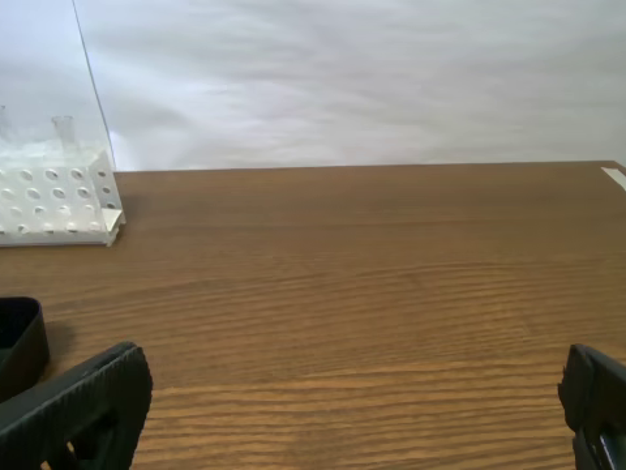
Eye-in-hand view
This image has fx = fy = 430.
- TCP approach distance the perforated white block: 26.5 centimetres
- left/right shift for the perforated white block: left by 33.7 centimetres
